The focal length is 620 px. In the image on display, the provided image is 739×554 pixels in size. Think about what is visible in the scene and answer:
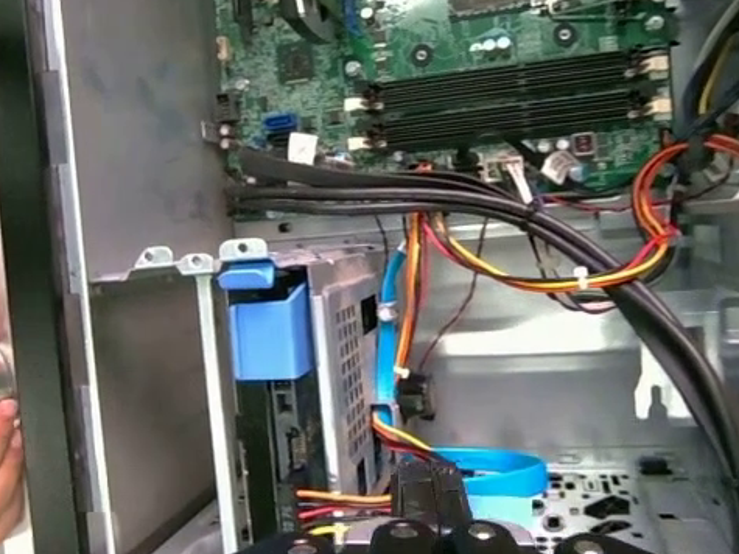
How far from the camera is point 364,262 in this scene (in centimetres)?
27.8

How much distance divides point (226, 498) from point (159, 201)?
15.0 centimetres

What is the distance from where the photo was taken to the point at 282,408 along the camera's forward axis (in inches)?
8.49

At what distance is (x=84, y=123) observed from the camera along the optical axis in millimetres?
253

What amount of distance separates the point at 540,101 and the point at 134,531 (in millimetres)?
269

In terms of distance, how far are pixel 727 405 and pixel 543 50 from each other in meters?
0.194

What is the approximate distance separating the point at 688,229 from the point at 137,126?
10.55 inches

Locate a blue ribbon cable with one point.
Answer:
(495, 469)

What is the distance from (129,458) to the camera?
10.33 inches

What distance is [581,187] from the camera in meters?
0.304

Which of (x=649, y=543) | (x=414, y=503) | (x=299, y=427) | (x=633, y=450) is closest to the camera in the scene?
(x=414, y=503)

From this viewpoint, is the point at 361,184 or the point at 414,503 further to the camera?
the point at 361,184

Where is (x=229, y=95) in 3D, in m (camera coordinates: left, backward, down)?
(0.079, -0.348, -0.103)

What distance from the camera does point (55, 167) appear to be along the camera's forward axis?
0.211m

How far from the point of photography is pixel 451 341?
0.351 m

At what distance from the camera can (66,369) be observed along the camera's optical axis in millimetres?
213

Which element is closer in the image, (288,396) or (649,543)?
(288,396)

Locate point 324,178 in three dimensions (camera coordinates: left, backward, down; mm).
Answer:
(20, -271, -44)
